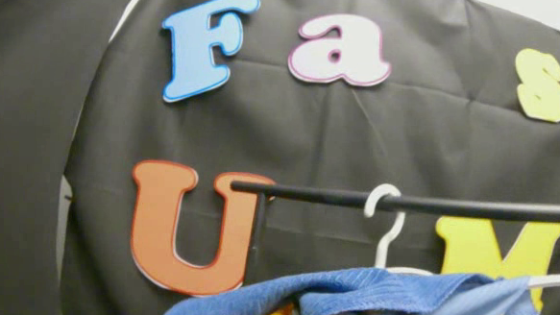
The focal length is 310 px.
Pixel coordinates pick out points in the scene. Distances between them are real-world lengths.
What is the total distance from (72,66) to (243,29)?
401mm

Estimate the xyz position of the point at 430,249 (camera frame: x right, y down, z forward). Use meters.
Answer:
(0.267, 0.186, 0.479)

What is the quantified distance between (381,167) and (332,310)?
1.510 ft

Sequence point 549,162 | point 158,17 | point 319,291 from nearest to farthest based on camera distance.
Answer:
point 319,291, point 549,162, point 158,17

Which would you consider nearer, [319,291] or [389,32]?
[319,291]

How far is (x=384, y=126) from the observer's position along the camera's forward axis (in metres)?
0.56

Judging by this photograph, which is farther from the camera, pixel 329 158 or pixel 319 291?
pixel 329 158

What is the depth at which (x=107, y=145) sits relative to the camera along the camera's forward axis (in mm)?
593

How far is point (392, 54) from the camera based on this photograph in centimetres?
60.5

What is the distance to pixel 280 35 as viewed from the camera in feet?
2.10

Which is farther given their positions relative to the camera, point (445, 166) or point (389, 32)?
point (389, 32)

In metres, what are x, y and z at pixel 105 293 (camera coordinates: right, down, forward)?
(-0.397, 0.331, 0.538)

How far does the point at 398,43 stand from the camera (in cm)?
61.2

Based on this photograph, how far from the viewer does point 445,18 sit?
619mm

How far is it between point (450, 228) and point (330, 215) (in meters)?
0.22

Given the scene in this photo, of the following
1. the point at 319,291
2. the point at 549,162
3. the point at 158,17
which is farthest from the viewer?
the point at 158,17

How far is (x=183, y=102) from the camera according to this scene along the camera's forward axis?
0.62 metres

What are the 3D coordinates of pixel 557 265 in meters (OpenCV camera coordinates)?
(0.628, 0.277, 0.442)

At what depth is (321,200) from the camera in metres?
0.30

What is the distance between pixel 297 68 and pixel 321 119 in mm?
137

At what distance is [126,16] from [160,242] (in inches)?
25.36

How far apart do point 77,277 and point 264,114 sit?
601 mm

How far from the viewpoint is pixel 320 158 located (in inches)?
22.11
